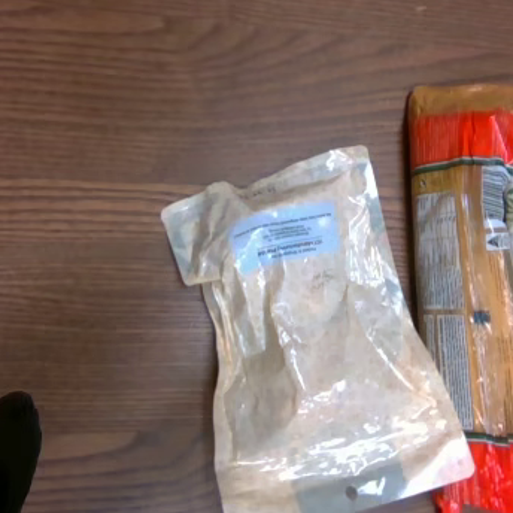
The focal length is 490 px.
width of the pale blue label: 1.2 inches
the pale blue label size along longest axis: 2.8 inches
